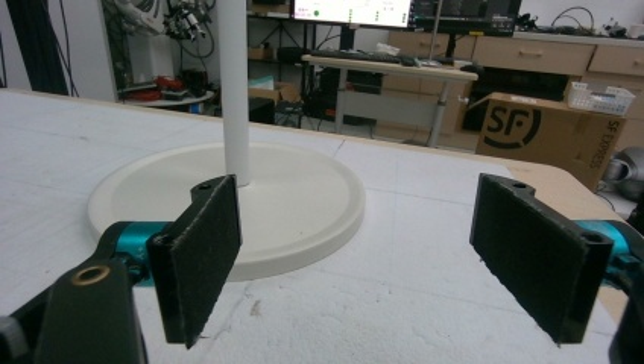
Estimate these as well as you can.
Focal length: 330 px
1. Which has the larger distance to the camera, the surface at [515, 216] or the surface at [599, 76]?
surface at [599, 76]
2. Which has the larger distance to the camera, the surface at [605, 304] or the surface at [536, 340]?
surface at [605, 304]
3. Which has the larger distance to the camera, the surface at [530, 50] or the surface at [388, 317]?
surface at [530, 50]
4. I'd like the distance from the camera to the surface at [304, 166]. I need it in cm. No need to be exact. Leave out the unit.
31
